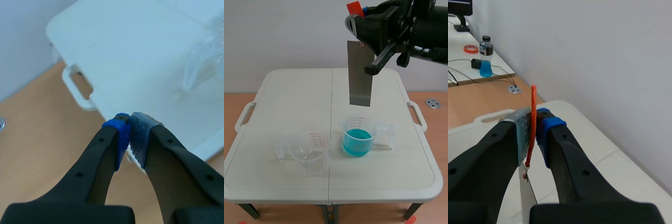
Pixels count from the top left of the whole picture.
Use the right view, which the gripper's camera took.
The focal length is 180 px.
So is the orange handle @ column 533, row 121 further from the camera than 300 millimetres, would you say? no
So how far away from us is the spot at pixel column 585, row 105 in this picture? approximately 799 millimetres
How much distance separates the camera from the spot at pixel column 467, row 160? approximately 68 millimetres
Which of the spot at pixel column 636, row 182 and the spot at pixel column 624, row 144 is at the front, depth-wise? the spot at pixel column 636, row 182
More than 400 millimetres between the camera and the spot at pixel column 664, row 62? yes
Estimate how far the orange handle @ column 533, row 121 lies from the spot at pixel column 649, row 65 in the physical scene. approximately 548 millimetres
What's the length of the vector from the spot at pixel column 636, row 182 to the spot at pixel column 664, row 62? approximately 347 millimetres
